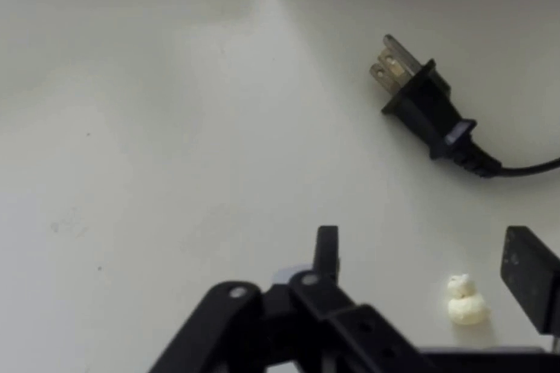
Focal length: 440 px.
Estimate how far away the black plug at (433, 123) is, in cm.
19.5
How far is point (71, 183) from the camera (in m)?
0.187
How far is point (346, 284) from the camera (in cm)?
19.5
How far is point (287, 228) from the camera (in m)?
0.195
